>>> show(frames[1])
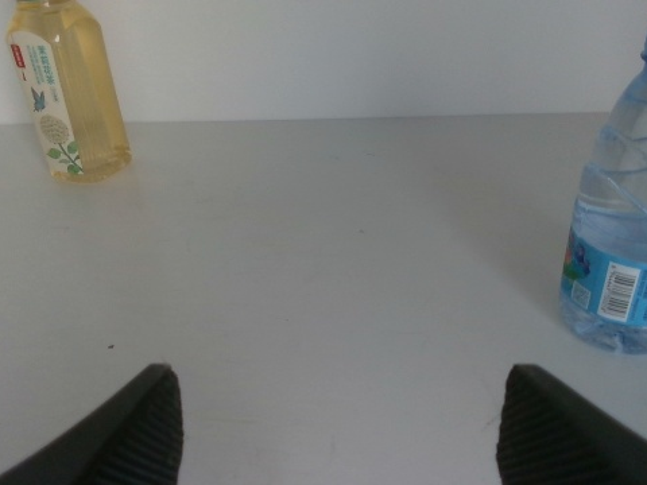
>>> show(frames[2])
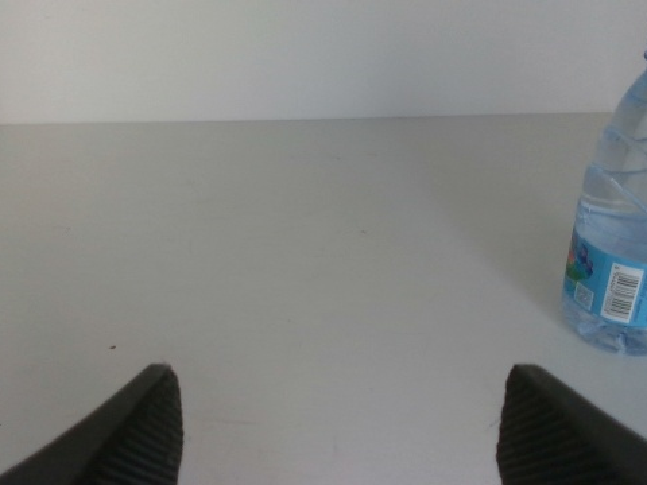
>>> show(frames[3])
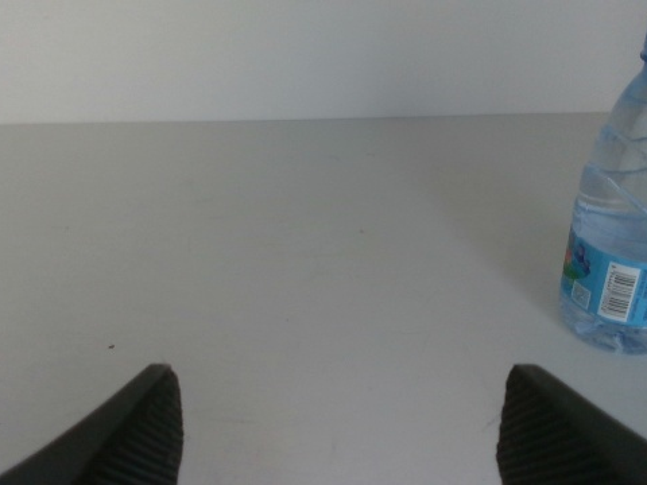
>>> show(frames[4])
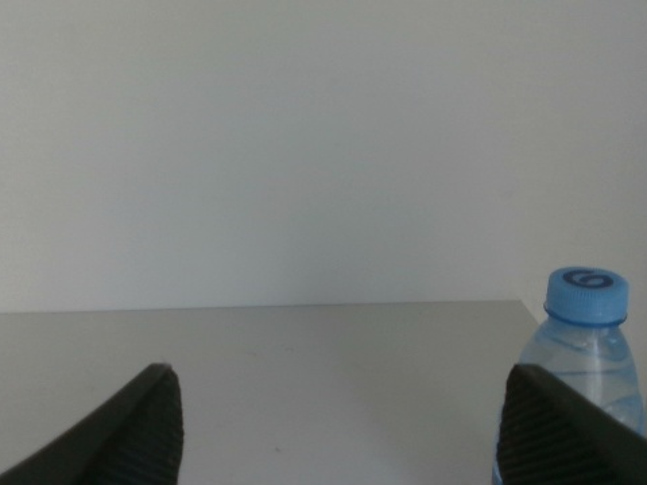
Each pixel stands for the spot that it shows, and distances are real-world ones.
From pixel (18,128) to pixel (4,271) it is 0.14 m.
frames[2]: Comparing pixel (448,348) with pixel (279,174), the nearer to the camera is pixel (448,348).
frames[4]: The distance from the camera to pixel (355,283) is 0.60 m.
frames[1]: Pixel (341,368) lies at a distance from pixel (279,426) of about 0.05 m.
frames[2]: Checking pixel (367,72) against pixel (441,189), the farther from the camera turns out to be pixel (367,72).
